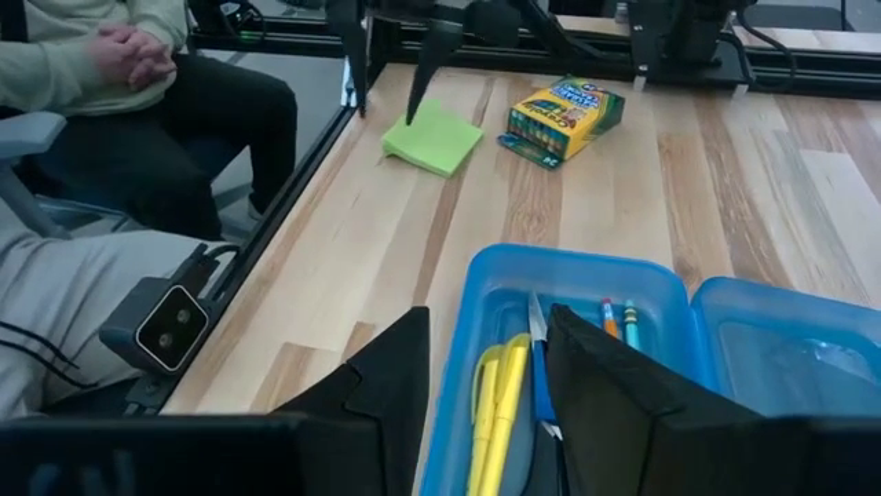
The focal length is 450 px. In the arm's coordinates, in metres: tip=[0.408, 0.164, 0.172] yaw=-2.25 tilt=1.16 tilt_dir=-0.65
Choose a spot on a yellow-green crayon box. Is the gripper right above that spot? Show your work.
Yellow-green crayon box: pixel (563, 117)
Going straight down, the gripper lands: below the picture
Offset right in the picture ≈ 0.094 m
Offset up in the picture ≈ 0.324 m
Picture right, in the arm's axes = (cos(yaw), sin(yaw)) = (cos(-2.25), sin(-2.25)) = (-0.628, -0.778)
Picture up, in the arm's axes = (-sin(yaw), cos(yaw)) = (0.778, -0.628)
Move = offset right · picture right + offset up · picture up = 0.094 · (-0.628, -0.778) + 0.324 · (0.778, -0.628) = (0.193, -0.277) m
New position = tip + move = (0.408, 0.164) + (0.193, -0.277) = (0.601, -0.113) m
Length of the move = √(0.193² + (-0.277)²) = 0.338 m
Lined up (within 0.02 m)? 0.338 ≥ 0.02, so no
